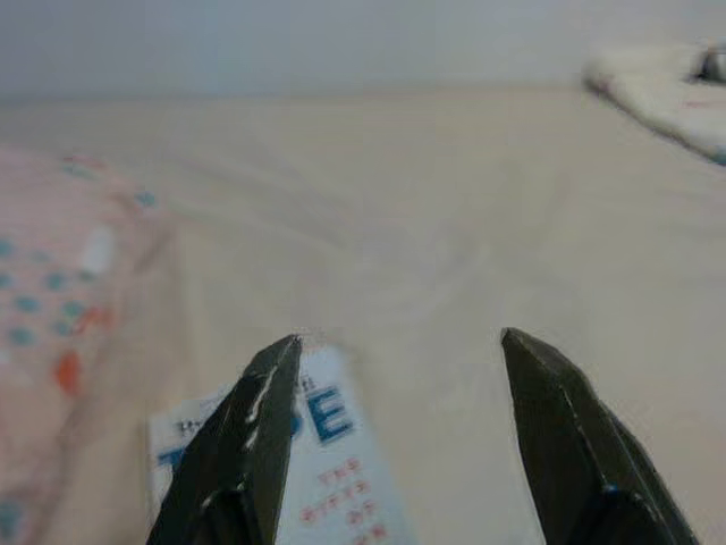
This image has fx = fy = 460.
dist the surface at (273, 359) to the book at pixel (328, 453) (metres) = 0.22
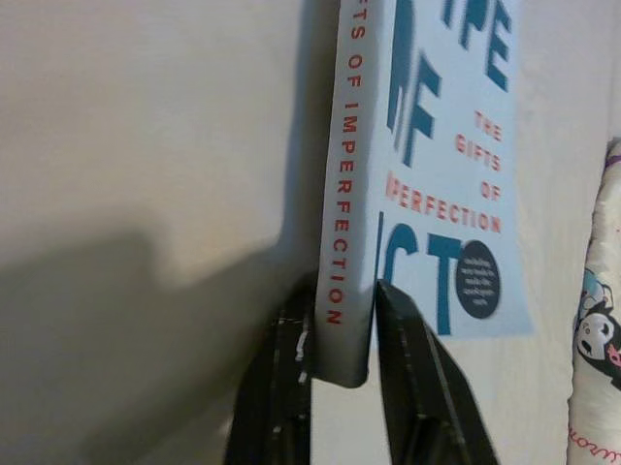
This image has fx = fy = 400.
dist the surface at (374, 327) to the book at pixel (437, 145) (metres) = 0.08
